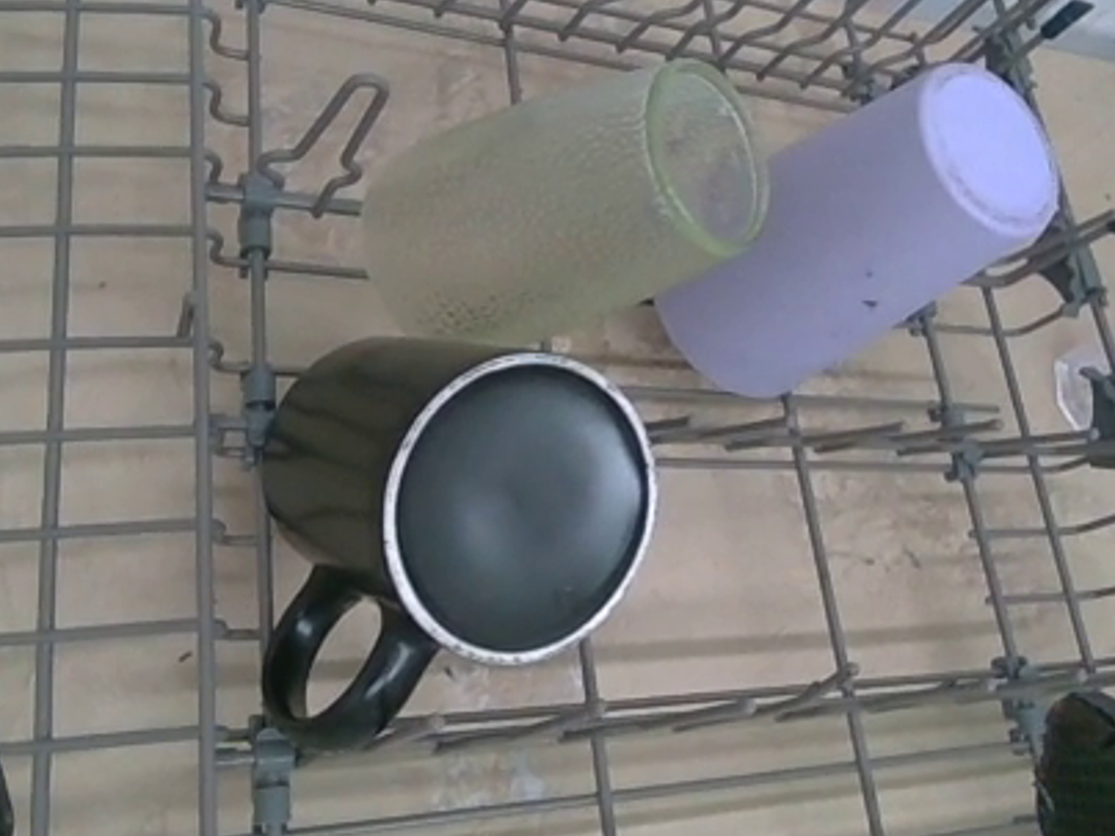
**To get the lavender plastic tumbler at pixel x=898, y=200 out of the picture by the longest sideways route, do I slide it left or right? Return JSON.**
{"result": "left"}

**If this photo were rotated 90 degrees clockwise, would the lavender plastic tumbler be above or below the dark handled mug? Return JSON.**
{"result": "below"}

